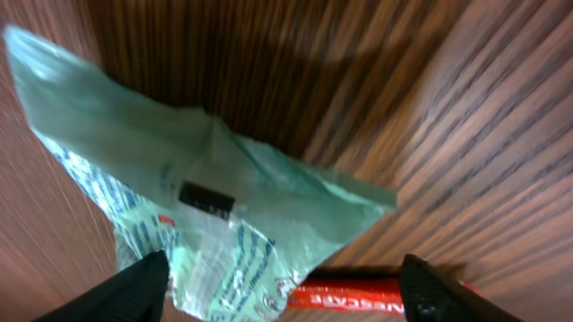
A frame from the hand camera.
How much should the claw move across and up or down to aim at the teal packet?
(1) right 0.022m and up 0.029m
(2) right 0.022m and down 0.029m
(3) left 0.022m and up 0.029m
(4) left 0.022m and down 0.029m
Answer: 3
